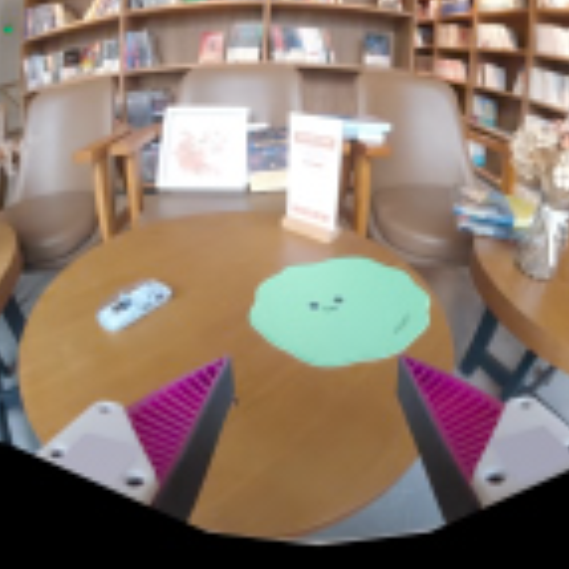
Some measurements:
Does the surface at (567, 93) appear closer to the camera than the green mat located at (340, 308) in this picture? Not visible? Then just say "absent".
no
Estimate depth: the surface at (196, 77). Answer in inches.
41.7 inches
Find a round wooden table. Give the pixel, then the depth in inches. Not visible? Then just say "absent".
(272, 383), 14.5 inches
